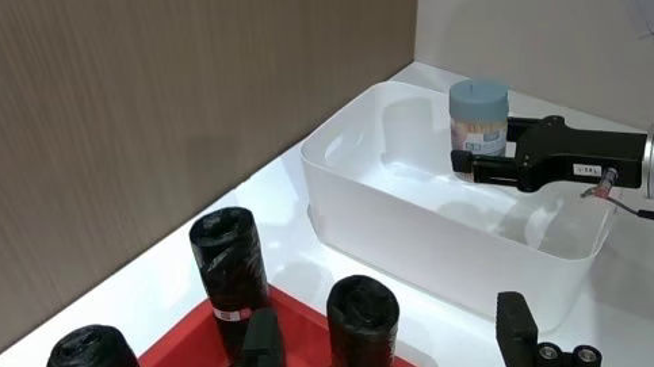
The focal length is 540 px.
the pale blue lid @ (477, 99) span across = 4.7 cm
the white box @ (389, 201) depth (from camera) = 49.4 cm
